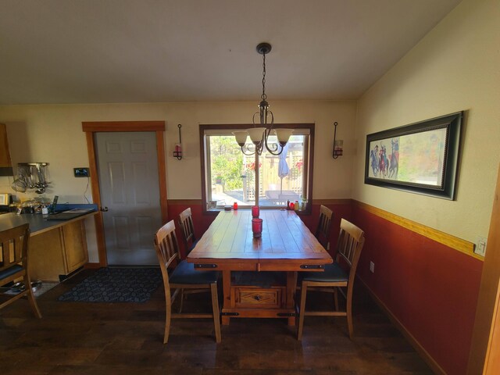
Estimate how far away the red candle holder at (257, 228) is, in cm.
178.3
